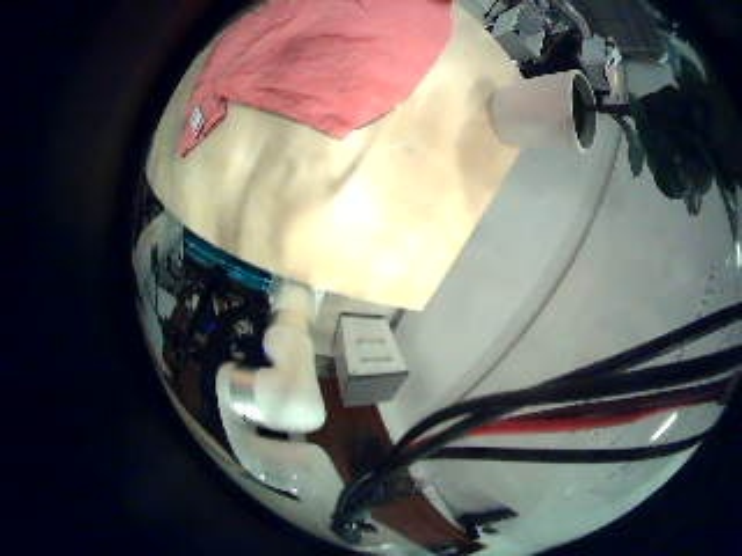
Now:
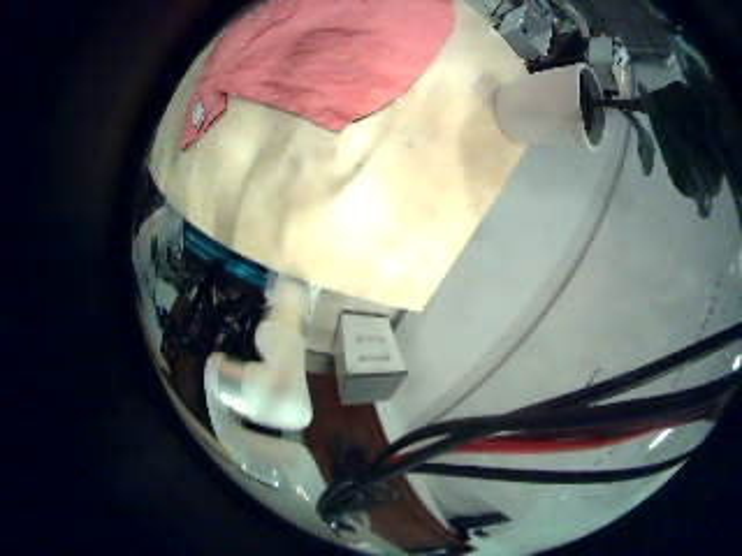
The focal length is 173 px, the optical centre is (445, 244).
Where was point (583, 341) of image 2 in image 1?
[579, 336]
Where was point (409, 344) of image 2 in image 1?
[409, 344]
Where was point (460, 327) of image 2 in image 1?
[459, 326]
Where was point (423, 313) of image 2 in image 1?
[422, 313]
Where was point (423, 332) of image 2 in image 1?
[422, 332]
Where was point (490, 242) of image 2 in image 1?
[486, 241]
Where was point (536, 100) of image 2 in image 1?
[531, 106]
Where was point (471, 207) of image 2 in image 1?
[470, 208]
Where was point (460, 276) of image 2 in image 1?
[457, 276]
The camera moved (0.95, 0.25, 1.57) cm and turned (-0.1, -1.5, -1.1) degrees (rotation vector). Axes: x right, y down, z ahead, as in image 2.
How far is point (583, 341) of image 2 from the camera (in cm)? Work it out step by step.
In image 1: (579, 336)
Lens distortion: too large to triangulate
Estimated depth ≈ 48.9 cm
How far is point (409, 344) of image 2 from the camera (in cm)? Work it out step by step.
In image 1: (409, 344)
Lens distortion: too large to triangulate
Estimated depth ≈ 114.6 cm
